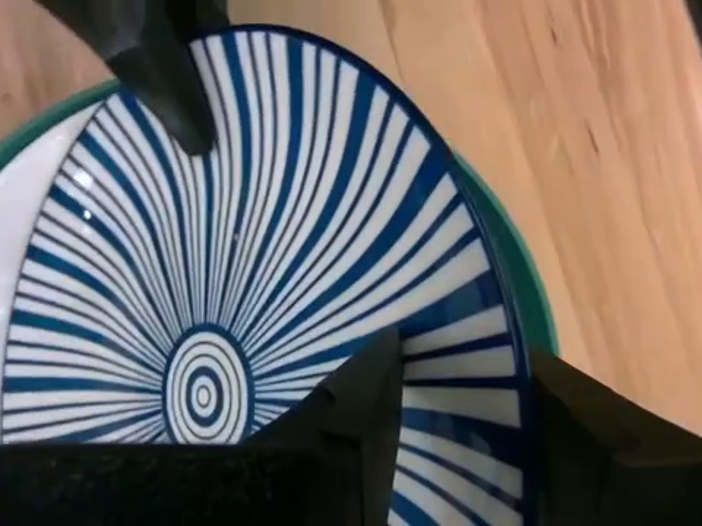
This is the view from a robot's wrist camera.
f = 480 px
Fingertips: closer than 2 in to the striped plate at (208,292)?
A: Yes
B: No
B
